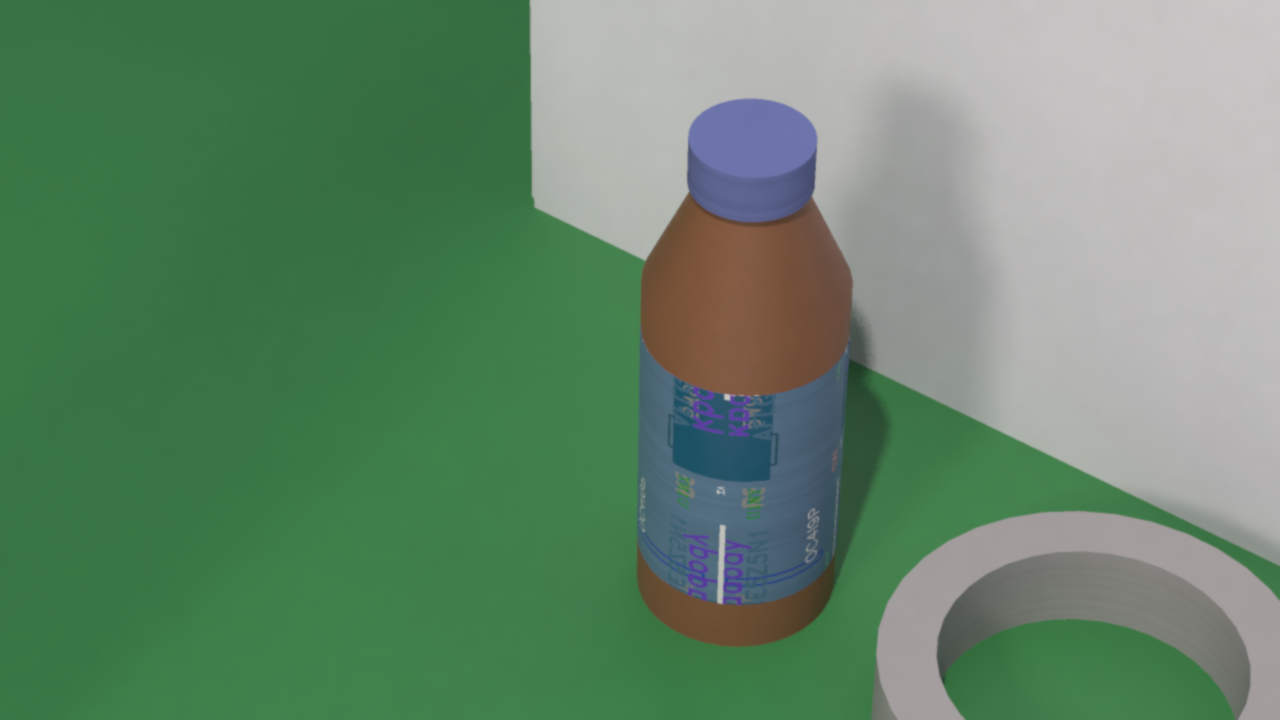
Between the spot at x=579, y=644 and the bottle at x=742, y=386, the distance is 0.10 m.
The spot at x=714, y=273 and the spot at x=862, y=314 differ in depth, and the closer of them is the spot at x=714, y=273.
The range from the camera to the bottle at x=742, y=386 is 0.86 m.
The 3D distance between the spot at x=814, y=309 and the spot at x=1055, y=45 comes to 0.10 m.
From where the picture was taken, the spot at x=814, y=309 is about 0.86 m away.
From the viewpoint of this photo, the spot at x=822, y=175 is 0.97 m away.
